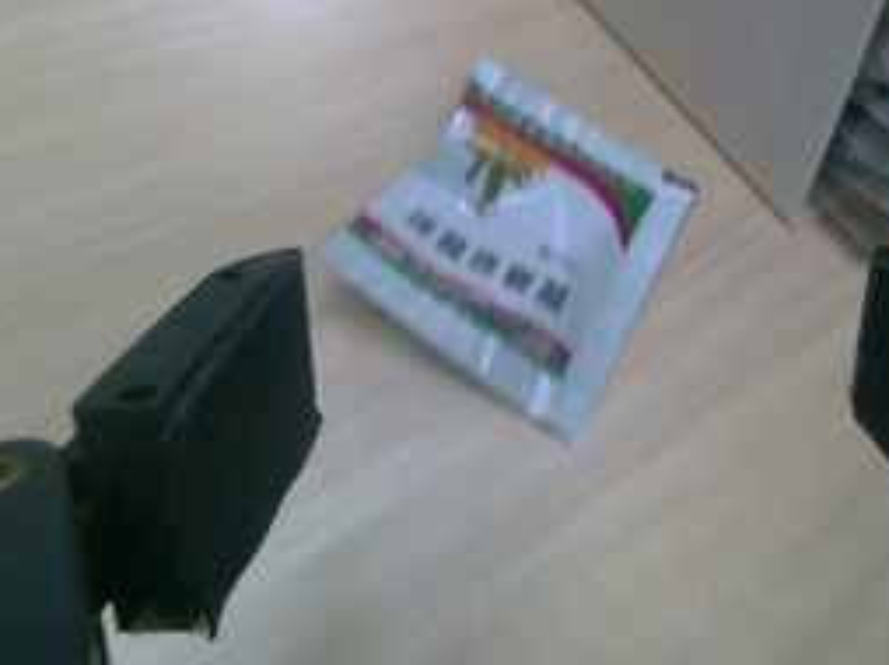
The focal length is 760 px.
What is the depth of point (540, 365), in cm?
17.2
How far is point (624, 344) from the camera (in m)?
0.183
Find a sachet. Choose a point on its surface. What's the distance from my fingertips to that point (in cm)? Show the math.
Where the fingertips would meet: pixel (572, 295), depth ≈ 11.4 cm
Sachet: pixel (509, 246), depth ≈ 18.3 cm
Ahead = object depth - fingertip depth = 18.3 - 11.4 = 6.9 cm
Right of the fingertips ≈ -0.9 cm
Down from the fingertips ≈ -0.7 cm
Straight-line distance = √(ahead² + right² + down²) = √(6.9² + (-0.9)² + (-0.7)²) = 7.0 cm
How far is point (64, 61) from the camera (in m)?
0.200
